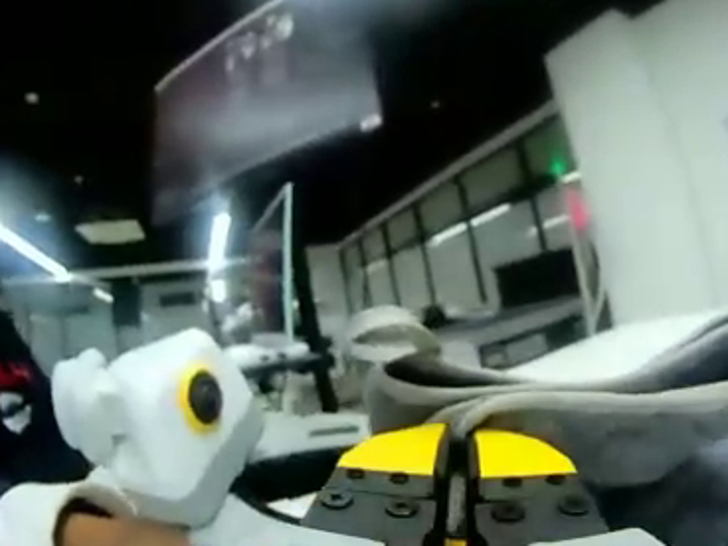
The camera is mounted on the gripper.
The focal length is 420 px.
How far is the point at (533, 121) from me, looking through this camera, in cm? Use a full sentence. Along the camera's viewing axis, the point at (533, 121) is 359.7 centimeters out.
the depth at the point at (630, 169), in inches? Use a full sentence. The point at (630, 169) sits 85.8 inches from the camera.
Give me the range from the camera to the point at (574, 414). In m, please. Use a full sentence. Along the camera's viewing axis, the point at (574, 414) is 0.122 meters out.
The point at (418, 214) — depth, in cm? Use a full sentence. Relative to the camera, the point at (418, 214) sits at a depth of 552.1 centimeters.
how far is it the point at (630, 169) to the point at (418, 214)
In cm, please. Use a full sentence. The straight-line distance between the point at (630, 169) and the point at (418, 214) is 346.8 centimeters.
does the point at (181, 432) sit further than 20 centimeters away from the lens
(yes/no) No.
